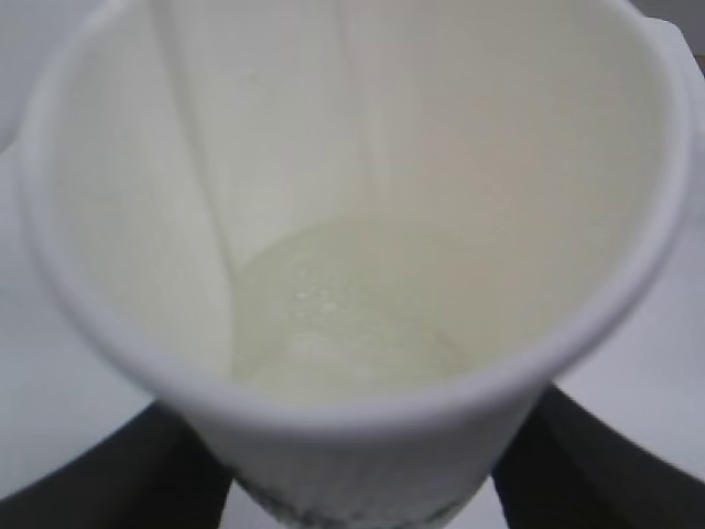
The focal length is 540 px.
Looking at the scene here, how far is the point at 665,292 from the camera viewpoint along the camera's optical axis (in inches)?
12.49

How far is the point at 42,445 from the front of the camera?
0.273 metres

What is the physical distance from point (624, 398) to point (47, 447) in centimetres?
28.8

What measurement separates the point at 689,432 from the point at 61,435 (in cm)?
30.7

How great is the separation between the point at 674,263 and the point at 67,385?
1.175ft

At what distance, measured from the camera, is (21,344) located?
12.59 inches

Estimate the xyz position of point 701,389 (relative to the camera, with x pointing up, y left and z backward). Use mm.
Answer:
(-72, -174, -273)

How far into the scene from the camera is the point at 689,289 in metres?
0.318

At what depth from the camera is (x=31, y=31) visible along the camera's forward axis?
0.542 metres

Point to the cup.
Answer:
(362, 164)

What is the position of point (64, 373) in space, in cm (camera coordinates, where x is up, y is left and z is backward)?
(-7.0, 16.0, -30.4)

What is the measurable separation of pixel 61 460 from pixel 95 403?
0.031 m

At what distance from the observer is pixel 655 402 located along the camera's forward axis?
270 millimetres

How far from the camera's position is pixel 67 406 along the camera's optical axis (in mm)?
289

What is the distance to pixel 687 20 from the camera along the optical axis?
2.038 feet
